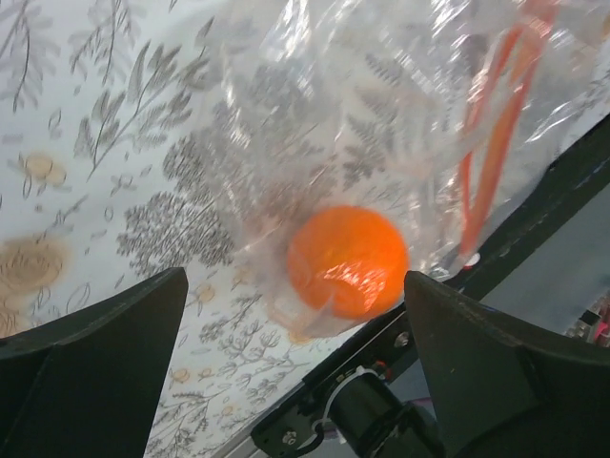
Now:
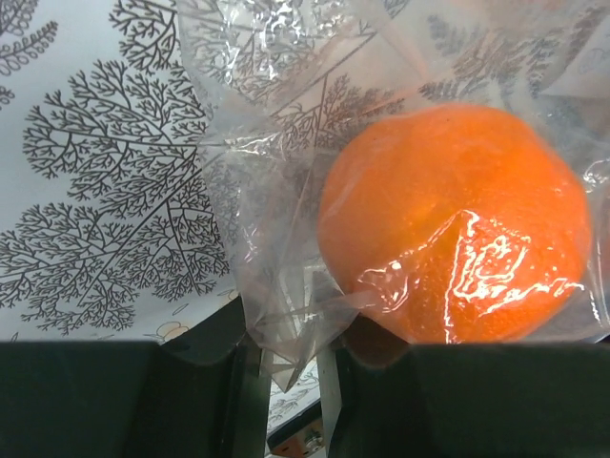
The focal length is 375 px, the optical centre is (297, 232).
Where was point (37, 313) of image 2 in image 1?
[137, 263]
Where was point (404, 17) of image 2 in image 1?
[335, 114]
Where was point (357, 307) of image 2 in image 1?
moved
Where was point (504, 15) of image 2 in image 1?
[384, 116]
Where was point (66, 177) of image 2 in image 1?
[175, 180]
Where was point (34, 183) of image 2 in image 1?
[161, 181]
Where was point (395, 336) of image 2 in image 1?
on the gripper
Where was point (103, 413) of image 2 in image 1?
on the gripper
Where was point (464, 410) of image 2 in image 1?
on the gripper
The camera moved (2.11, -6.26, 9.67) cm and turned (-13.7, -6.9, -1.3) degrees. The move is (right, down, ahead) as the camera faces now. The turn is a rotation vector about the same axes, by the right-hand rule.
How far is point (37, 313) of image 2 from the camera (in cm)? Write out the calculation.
Match in image 1: (137, 263)
Lens distortion: small
Corrected for the turn = (137, 263) rotated by (13.7, 6.9, 1.3) degrees = (187, 170)
Parallax in x = 187 − 37 = 150 px
Pixels from centre = 187 − 297 = -110 px
Depth = (focal length × move right − pixels from centre × move ahead) / parallax = (375 × 2.11 − (-110) × 9.67) / 150 = (791.25 − (-1063.7)) / 150 = 1854.95 / 150 = 12.4 cm
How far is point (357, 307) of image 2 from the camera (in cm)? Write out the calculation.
Match in image 1: it moved, so can't triangulate
Depth by eye ≈ 9.0 cm
